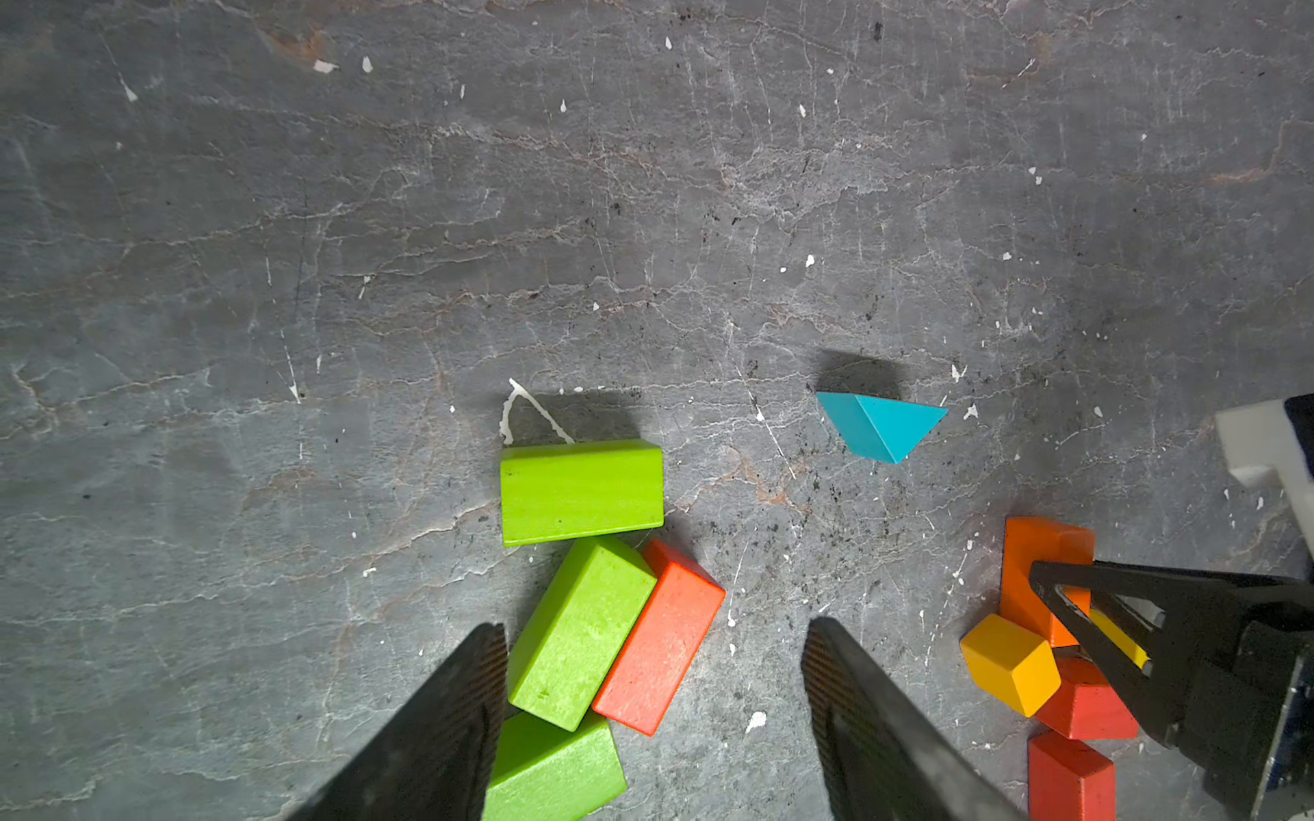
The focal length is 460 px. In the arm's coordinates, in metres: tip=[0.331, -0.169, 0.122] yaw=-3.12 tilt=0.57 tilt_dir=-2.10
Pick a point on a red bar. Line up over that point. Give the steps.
Red bar: pixel (668, 660)
Where the gripper would land: (587, 545)
Offset right in the image ≈ 0.032 m
Offset up in the image ≈ -0.046 m
Image right, in the arm's axes = (cos(yaw), sin(yaw)) = (cos(-3.12), sin(-3.12)) = (-1.000, -0.022)
Image up, in the arm's axes = (-sin(yaw), cos(yaw)) = (0.022, -1.000)
Move = offset right × image right + offset up × image up = 0.032 × (-1.000, -0.022) + (-0.046) × (0.022, -1.000) = (-0.033, 0.045) m
Target = tip + move = (0.331, -0.169) + (-0.033, 0.045) = (0.298, -0.124) m
Distance to move = √((-0.033)² + 0.045²) = 0.056 m
Lined up before moving (within 0.02 m)? 0.056 ≥ 0.02, so no
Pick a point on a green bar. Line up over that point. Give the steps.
Green bar: pixel (580, 633)
Where the gripper would land: (587, 545)
Offset right in the image ≈ -0.003 m
Offset up in the image ≈ -0.030 m
Image right, in the arm's axes = (cos(yaw), sin(yaw)) = (cos(-3.12), sin(-3.12)) = (-1.000, -0.022)
Image up, in the arm's axes = (-sin(yaw), cos(yaw)) = (0.022, -1.000)
Move = offset right × image right + offset up × image up = -0.003 × (-1.000, -0.022) + (-0.030) × (0.022, -1.000) = (0.002, 0.030) m
Target = tip + move = (0.331, -0.169) + (0.002, 0.030) = (0.333, -0.139) m
Distance to move = √(0.002² + 0.030²) = 0.030 m
Lined up before moving (within 0.02 m)? 0.030 ≥ 0.02, so no
